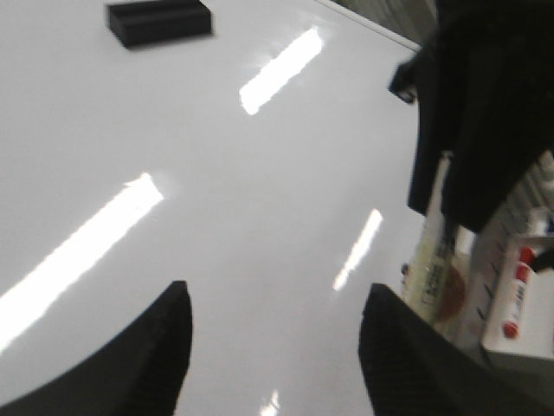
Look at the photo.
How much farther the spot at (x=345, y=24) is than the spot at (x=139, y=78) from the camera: 179 millimetres.
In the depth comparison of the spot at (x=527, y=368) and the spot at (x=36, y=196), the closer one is the spot at (x=36, y=196).
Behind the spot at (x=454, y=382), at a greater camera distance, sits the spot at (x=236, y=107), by 417 millimetres.
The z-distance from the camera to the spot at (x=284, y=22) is 631 millimetres.
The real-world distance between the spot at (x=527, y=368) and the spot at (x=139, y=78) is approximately 529 millimetres.
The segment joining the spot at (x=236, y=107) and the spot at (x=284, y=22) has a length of 216 millimetres.
